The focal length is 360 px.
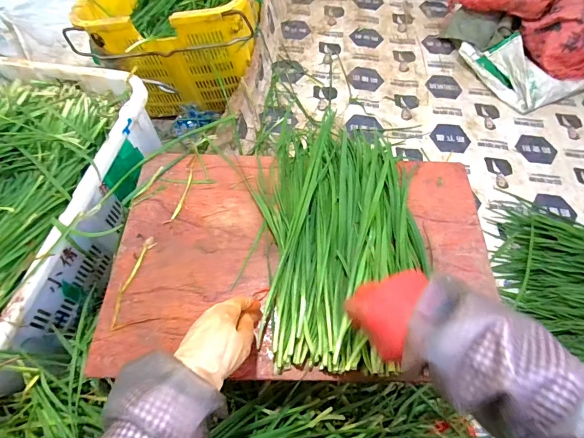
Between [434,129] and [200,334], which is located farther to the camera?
[434,129]

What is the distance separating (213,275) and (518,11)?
1581 millimetres

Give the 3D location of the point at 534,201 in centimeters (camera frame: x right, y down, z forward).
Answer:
(76.1, -5.5, 109.7)

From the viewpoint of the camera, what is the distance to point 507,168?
115.1cm

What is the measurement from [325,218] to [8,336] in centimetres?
49.9

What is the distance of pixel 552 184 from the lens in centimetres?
113.4

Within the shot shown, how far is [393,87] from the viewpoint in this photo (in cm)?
133.5

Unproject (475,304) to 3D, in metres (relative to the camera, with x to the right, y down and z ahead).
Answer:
(0.162, 0.075, 0.310)

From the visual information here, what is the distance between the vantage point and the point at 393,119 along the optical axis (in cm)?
124.5

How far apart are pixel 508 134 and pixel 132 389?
4.523 ft

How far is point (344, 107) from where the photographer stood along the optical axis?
1257mm

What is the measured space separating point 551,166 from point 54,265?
4.686 feet

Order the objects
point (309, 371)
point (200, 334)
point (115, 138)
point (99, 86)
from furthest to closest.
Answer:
point (99, 86) > point (115, 138) > point (309, 371) > point (200, 334)

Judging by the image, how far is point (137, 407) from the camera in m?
0.323

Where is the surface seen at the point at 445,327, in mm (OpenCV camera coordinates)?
(129, 91, 295)

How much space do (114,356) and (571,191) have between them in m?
1.331

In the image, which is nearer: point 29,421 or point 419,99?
point 29,421

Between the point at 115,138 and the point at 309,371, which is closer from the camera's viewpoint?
the point at 309,371

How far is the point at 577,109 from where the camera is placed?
52.66 inches

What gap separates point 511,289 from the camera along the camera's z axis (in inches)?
36.71

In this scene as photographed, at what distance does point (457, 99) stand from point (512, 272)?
0.695m

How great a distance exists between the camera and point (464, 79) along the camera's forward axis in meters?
1.386

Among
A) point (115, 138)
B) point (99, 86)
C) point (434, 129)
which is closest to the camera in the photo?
point (115, 138)
